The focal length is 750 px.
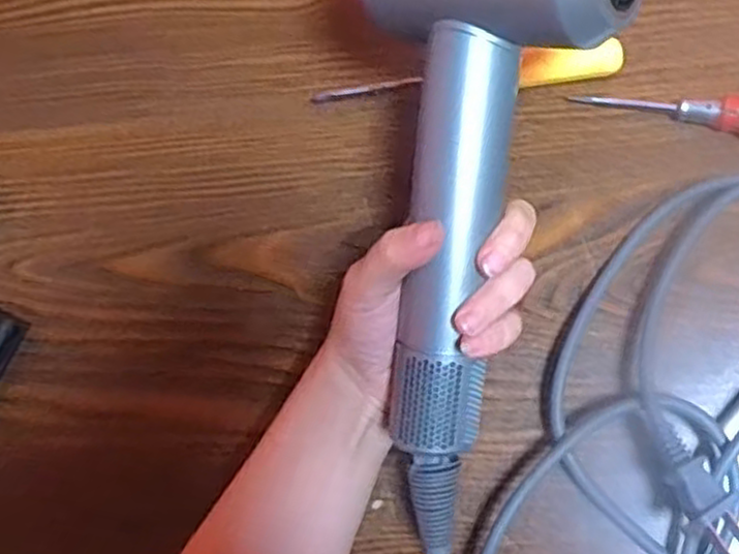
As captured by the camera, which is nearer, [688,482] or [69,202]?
[688,482]

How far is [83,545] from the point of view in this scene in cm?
41.9

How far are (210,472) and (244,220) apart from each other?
0.13 m

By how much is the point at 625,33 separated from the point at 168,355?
0.970ft

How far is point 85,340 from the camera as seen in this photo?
1.435 feet

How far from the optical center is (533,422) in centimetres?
36.3

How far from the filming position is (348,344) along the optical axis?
0.33 m

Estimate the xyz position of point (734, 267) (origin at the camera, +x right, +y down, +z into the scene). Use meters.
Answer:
(0.186, -0.005, 0.350)

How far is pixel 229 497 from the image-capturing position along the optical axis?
1.175ft

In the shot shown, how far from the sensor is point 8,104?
471 mm

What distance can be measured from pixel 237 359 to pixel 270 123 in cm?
12.8

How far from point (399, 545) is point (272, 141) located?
221mm

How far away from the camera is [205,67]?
0.44 meters

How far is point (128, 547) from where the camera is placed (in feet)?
1.37

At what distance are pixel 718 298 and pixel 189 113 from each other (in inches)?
11.87

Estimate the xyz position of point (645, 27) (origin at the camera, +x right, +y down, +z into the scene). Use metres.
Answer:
(0.151, -0.137, 0.383)

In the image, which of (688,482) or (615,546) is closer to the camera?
(688,482)

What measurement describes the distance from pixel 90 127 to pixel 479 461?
0.28 metres

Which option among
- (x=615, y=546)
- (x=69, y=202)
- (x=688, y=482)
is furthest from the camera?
(x=69, y=202)

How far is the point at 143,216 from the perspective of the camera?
437mm

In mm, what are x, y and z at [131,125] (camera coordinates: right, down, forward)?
(-122, -83, 447)

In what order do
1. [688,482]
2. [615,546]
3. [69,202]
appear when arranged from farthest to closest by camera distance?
[69,202] > [615,546] > [688,482]
